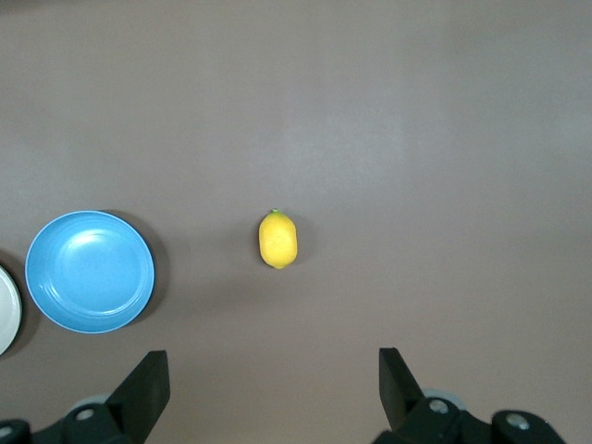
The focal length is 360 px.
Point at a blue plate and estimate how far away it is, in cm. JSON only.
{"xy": [89, 267], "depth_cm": 57.4}
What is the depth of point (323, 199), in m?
0.593
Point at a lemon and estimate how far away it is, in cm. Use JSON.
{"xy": [278, 244], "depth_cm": 53.4}
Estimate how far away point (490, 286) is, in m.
0.618
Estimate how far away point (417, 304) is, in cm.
61.4
